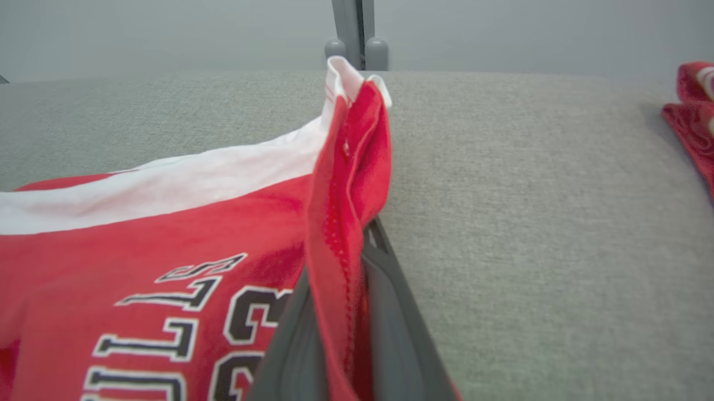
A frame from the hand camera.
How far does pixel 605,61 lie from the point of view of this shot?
16.3 in
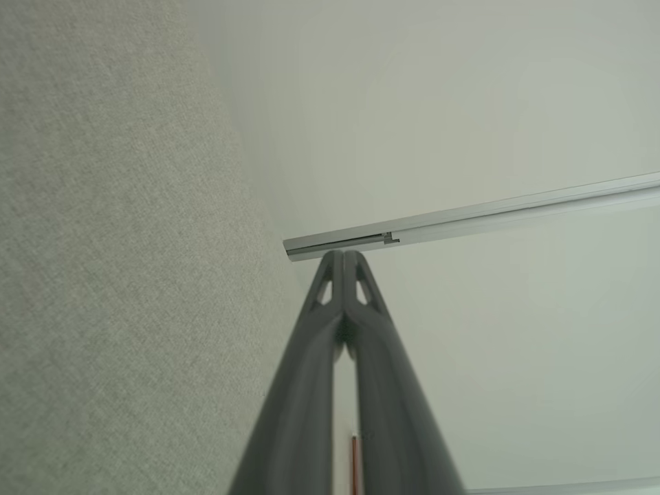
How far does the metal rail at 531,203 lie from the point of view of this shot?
26.5 in
